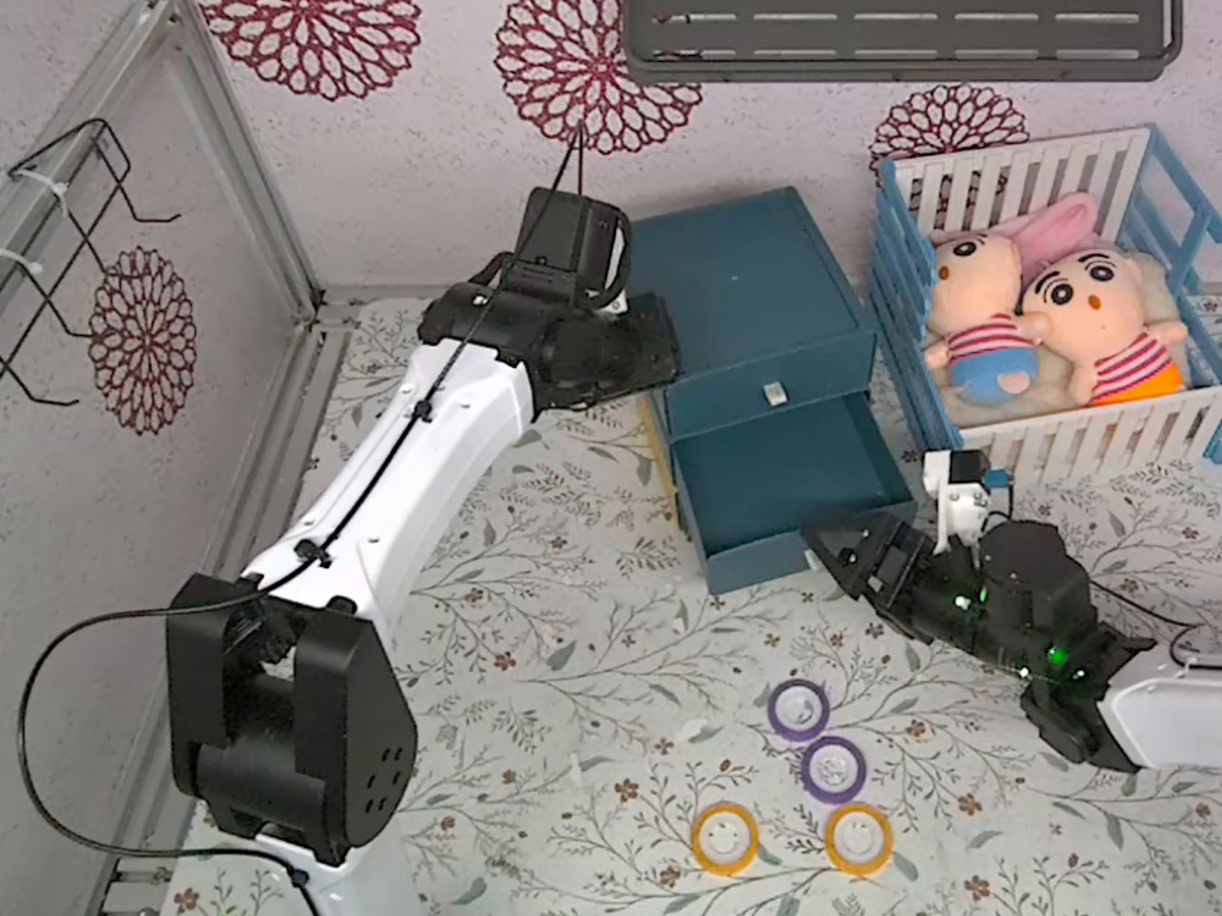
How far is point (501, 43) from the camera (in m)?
1.05
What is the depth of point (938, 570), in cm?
78.6
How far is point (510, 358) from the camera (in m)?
0.60
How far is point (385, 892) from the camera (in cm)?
58.5
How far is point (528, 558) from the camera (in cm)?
101.9
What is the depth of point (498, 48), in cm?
104.9
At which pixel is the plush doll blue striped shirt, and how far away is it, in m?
(996, 364), 1.034 m
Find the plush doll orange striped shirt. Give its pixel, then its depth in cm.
(1089, 307), 102.6 cm
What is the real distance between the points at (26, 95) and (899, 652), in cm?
83.8
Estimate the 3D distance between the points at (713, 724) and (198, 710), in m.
0.50
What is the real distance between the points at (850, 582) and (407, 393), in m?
0.35
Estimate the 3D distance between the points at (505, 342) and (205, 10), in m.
0.65
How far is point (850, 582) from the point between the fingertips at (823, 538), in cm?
9.5
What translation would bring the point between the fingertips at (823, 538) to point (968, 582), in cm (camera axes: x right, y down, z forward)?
10.0, 1.9, -9.2
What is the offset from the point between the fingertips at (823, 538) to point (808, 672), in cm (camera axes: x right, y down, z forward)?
-0.8, 12.9, 7.9
